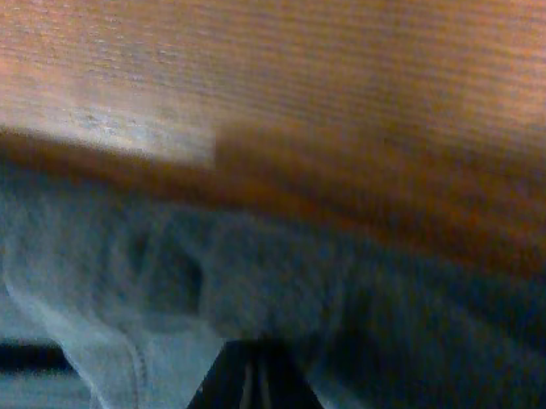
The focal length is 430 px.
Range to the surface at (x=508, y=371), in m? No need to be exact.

0.09 metres from the camera.

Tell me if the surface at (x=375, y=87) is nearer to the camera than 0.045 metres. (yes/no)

No.

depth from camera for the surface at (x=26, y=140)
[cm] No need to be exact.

It's 14 centimetres away.

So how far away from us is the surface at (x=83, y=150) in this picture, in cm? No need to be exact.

Approximately 13 centimetres.

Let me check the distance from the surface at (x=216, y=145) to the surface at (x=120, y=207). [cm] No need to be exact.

I'd say 3 centimetres.

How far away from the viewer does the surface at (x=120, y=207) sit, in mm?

121 millimetres, roughly.

